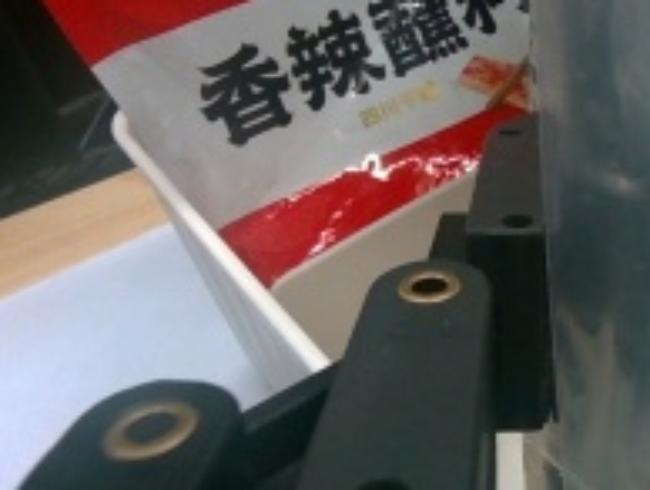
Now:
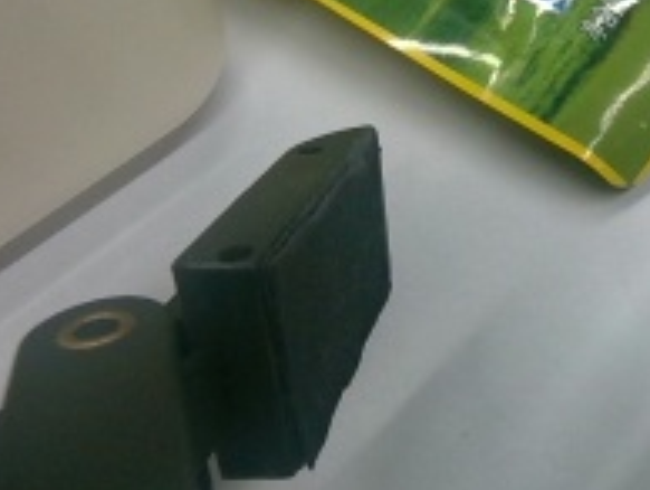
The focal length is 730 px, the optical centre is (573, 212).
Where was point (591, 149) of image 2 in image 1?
out of view
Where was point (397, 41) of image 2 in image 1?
out of view
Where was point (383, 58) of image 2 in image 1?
out of view
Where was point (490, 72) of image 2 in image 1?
out of view
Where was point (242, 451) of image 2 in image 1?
on the gripper
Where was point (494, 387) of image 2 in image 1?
out of view
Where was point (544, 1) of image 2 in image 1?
out of view
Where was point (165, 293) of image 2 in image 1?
out of view
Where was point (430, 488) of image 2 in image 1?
out of view
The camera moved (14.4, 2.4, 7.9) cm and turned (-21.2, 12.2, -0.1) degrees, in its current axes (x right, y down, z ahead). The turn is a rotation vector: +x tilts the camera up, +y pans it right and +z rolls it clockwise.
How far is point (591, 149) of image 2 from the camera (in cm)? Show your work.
Same point in image 1: out of view, so can't triangulate
Depth: about 13.6 cm
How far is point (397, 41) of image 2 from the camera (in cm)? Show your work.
Same point in image 1: out of view, so can't triangulate
Depth: about 14.1 cm
